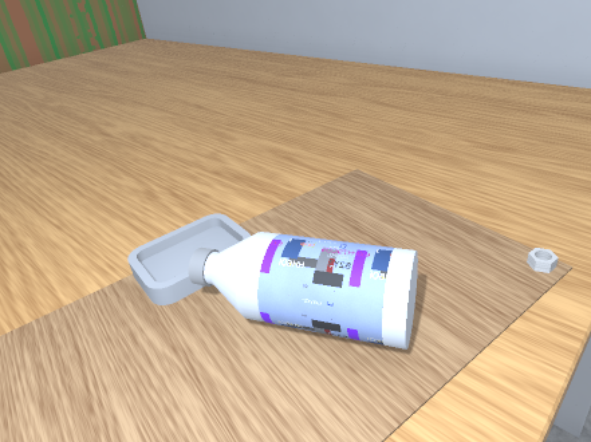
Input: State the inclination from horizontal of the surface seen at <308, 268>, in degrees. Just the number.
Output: 30
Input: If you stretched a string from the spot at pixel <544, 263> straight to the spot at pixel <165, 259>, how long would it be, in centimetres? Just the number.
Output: 33.4
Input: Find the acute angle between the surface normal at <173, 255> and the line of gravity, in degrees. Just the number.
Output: 1
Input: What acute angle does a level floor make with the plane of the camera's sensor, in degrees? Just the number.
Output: 56
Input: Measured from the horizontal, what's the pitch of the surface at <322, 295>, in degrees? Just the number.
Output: 58
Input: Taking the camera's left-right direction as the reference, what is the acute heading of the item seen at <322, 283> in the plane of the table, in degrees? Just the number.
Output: 20
